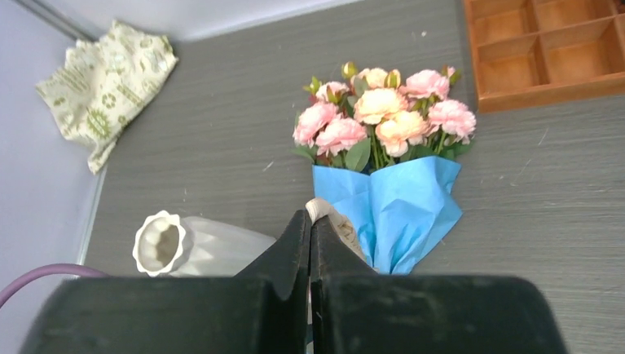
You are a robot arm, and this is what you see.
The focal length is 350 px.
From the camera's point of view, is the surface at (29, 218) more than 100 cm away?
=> no
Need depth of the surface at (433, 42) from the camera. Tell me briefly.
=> Roughly 58.9 cm from the viewpoint.
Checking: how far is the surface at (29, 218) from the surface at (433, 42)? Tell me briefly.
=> Best guess: 87.1 cm.
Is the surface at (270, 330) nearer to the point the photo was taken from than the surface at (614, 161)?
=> yes
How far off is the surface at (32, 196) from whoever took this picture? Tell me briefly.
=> Somewhere near 74.5 cm.
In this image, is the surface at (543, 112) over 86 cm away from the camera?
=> no
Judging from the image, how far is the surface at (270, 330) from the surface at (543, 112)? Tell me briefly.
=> Roughly 56.9 cm.
